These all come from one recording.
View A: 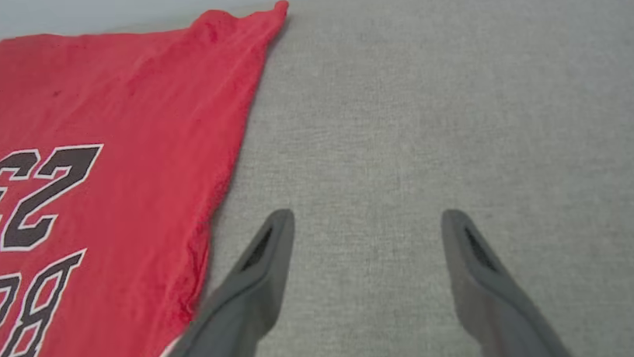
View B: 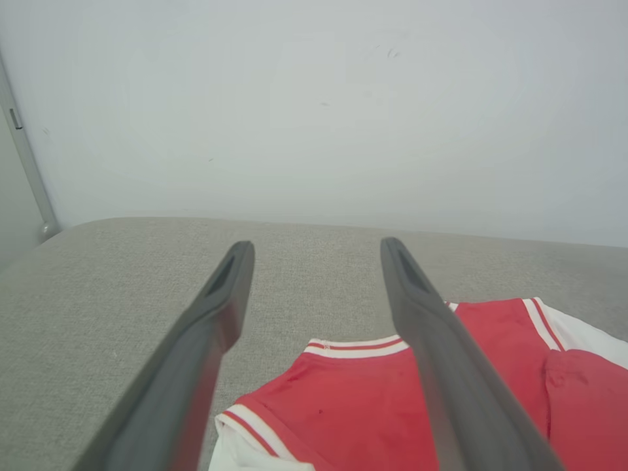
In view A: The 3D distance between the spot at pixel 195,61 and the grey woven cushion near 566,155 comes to 11.2 in.
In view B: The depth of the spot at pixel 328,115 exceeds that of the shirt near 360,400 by 13.0 in.
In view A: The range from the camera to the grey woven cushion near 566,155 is 7.6 in.
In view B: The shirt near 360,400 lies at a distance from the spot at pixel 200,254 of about 10.3 in.
